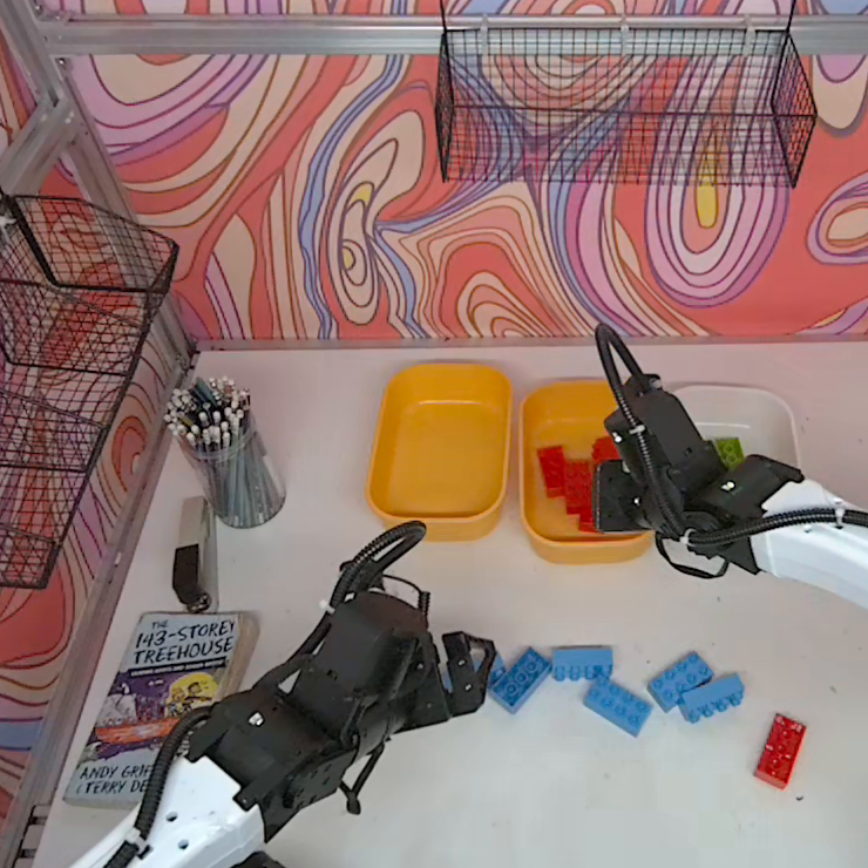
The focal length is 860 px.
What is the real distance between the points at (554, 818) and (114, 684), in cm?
47.4
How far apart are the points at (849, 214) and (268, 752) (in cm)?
95.7
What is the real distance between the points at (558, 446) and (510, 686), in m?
0.312
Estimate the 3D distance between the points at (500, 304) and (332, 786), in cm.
79.0
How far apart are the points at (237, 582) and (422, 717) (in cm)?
39.9
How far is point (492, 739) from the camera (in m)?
0.885
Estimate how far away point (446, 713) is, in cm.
70.2
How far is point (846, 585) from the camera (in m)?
0.581
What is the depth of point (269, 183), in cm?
109.3
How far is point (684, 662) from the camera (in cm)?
91.3
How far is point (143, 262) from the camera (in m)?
0.893
